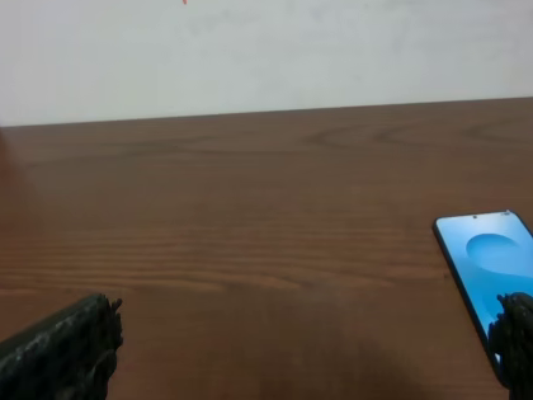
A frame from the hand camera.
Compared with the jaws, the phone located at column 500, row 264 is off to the right.
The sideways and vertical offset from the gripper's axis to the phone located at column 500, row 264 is 15.0 cm right and 12.7 cm down.
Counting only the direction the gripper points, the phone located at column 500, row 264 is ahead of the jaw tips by 17.7 cm.
